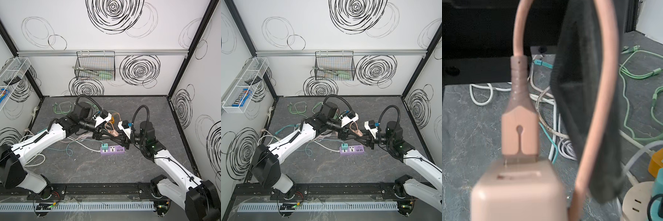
Would you say point (611, 192) lies more than 3.7 centimetres from where the camera is?
=> yes
So how far is point (527, 161) from point (617, 206)?
=> 30.3 centimetres
Guess how far point (646, 118) is from the lens.
=> 47.3 centimetres
Range to point (617, 206)?
=> 34.0 centimetres
Is the separation between point (480, 79) and the camera under 6.7 centimetres?
=> no
